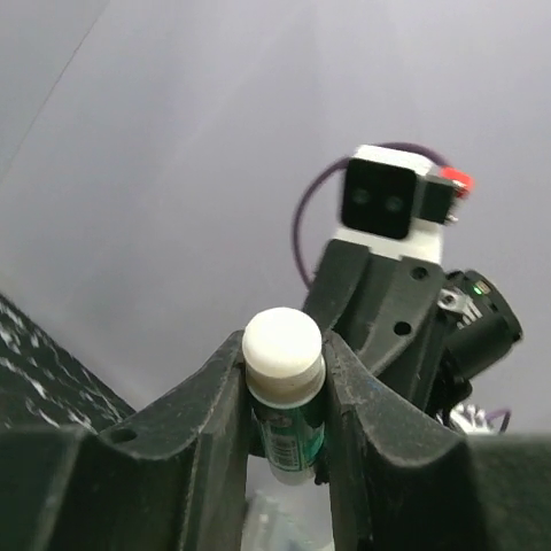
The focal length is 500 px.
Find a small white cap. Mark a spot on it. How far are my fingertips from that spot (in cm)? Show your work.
Where the fingertips would meet: at (286, 339), depth ≈ 14.9 cm
Small white cap: at (280, 338), depth ≈ 11.1 cm
Forward = object depth − fingertip depth = 11.1 − 14.9 = -3.8 cm
Right of the fingertips ≈ -0.1 cm
Down from the fingertips ≈ -0.5 cm
Distance = √(forward² + right² + down²) = √((-3.8)² + (-0.1)² + (-0.5)²) = 3.8 cm
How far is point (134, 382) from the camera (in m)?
0.91
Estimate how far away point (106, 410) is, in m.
0.84
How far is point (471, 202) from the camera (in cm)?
72.7
